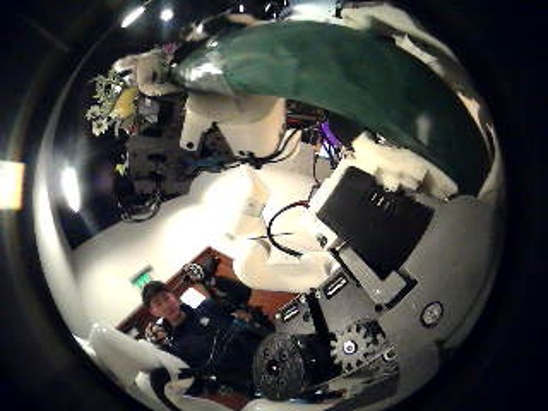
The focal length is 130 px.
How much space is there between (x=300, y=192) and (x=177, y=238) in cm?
221.8

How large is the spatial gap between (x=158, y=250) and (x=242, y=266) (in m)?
1.766

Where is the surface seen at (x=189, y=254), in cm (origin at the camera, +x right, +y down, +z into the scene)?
(-108.8, 69.7, 149.3)

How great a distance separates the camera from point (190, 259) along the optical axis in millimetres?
1436

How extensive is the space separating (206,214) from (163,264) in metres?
1.266

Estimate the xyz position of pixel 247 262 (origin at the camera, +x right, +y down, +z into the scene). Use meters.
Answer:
(-0.068, 0.181, 0.363)

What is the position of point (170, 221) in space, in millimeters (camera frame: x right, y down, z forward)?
(-1725, 335, 1881)

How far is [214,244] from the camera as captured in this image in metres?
1.808

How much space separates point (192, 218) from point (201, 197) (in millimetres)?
684

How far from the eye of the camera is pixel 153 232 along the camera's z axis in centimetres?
153.9

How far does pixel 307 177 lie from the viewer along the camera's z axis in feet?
8.264

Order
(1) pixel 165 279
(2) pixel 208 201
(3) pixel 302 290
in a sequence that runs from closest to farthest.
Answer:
1. (3) pixel 302 290
2. (1) pixel 165 279
3. (2) pixel 208 201

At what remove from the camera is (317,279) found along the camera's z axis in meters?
0.355

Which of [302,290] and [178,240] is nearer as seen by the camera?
[302,290]

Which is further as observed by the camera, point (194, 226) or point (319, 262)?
point (194, 226)

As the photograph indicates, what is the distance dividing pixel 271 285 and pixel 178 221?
2256mm

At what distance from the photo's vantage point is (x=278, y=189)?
2481 mm

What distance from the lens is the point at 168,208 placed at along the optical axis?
7.135 ft

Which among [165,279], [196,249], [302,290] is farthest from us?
[196,249]

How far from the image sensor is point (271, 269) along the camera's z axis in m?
0.374

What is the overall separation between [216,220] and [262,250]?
214.3 centimetres

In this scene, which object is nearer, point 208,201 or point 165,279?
point 165,279

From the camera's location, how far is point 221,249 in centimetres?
177.5
